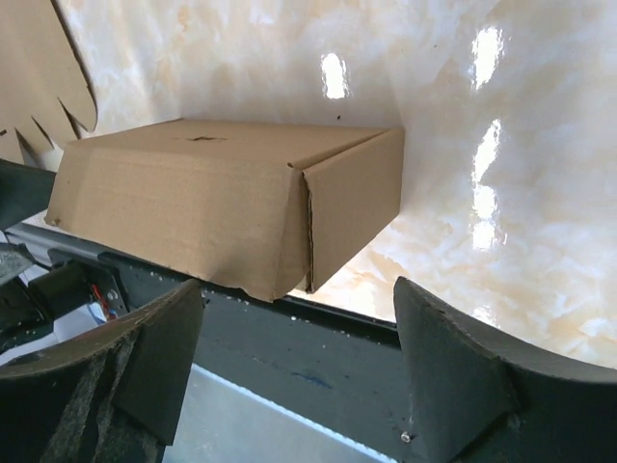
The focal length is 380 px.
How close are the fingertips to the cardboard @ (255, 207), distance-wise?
Approximately 1.4 in
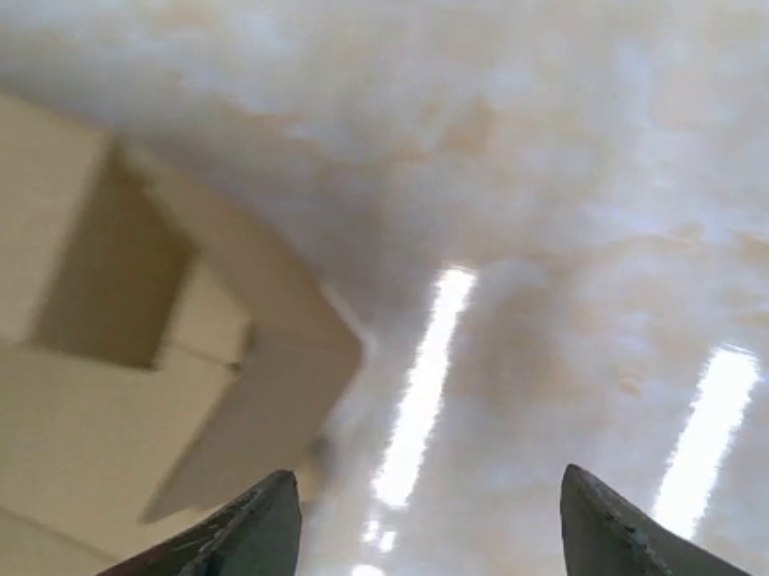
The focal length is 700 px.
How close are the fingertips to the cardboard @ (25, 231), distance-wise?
Approximately 4.1 in
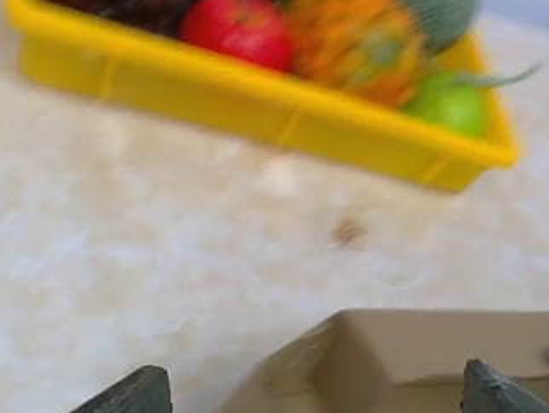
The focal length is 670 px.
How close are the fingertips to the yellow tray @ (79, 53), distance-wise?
Approximately 12.5 in
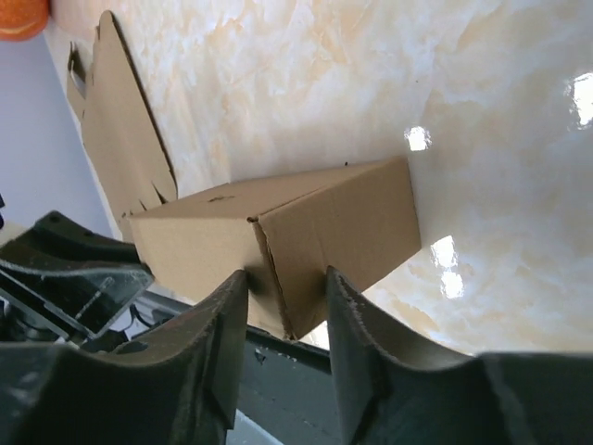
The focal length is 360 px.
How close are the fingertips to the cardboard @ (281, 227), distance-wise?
Approximately 0.9 in
